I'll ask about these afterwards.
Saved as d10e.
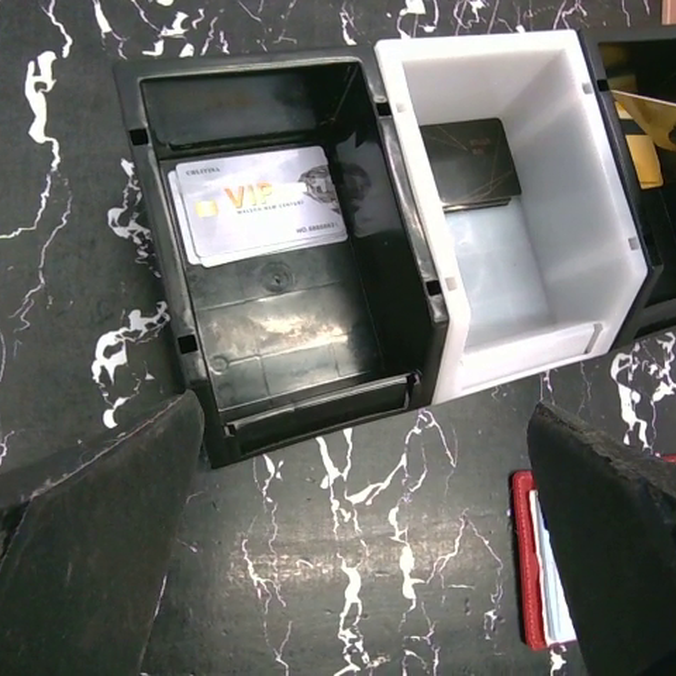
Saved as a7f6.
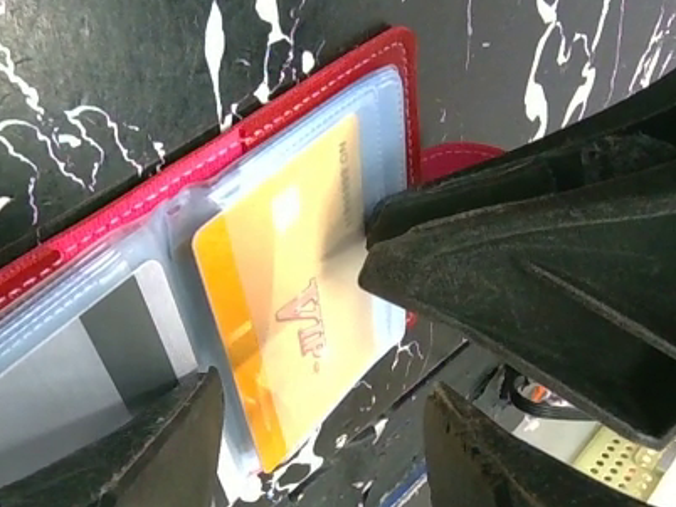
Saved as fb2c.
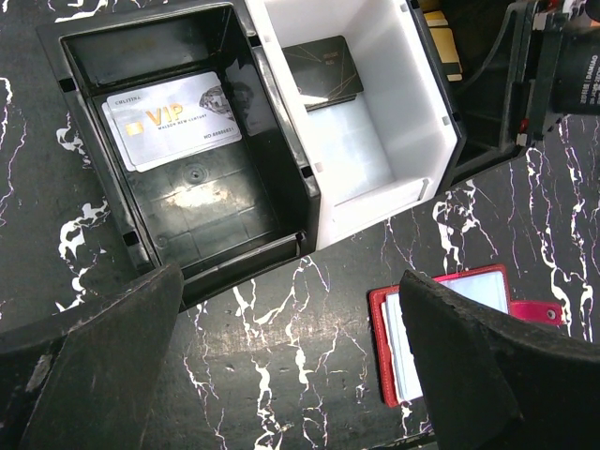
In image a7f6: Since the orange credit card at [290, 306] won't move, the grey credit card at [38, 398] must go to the right in the image to meet it.
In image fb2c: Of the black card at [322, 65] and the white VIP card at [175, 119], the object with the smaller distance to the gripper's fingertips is the white VIP card.
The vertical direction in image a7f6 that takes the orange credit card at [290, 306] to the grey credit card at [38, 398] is down.
